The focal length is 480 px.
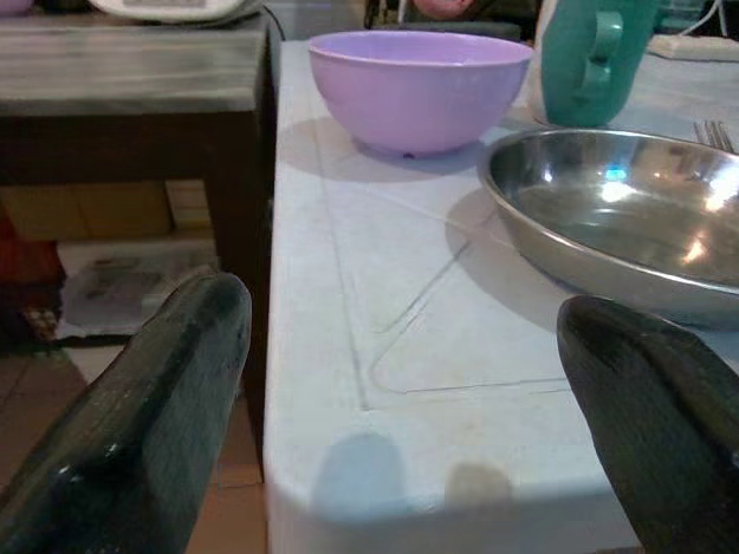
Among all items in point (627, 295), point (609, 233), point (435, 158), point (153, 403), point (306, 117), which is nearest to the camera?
point (153, 403)

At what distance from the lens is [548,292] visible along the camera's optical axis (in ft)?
0.639

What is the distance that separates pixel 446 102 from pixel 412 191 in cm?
5.2

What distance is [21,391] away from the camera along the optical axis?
1028 millimetres

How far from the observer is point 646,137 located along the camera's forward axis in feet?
0.837

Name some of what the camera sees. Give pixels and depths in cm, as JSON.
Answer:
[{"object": "purple bowl", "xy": [417, 85], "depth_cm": 25.1}]

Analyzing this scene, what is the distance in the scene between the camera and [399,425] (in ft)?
0.454

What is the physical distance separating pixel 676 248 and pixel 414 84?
152 mm

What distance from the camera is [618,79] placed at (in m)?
0.333

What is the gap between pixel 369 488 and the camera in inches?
4.82

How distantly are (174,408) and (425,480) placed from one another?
80mm

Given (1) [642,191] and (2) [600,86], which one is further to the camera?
(2) [600,86]

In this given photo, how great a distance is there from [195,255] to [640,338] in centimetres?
98.2

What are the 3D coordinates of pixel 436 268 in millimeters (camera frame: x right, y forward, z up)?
(29, 207, 4)

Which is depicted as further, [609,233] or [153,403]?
[609,233]

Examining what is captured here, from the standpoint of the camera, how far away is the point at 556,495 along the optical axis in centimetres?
12.5

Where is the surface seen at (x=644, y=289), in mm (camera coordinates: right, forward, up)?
(93, 160, -4)

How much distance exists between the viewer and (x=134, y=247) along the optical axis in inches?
36.68
